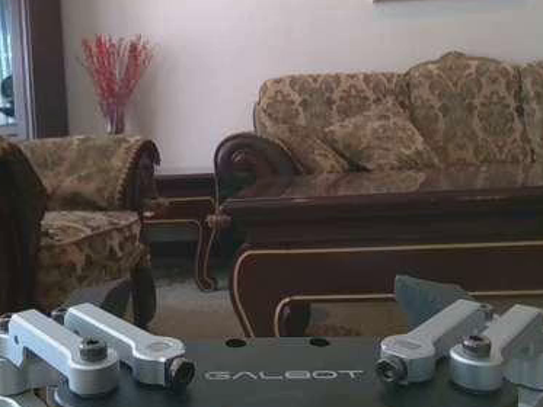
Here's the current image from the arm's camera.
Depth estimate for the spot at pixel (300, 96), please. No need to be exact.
2.8 m
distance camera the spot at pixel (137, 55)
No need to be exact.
3.1 m
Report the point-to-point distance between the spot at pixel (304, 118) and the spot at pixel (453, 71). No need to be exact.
0.8 m
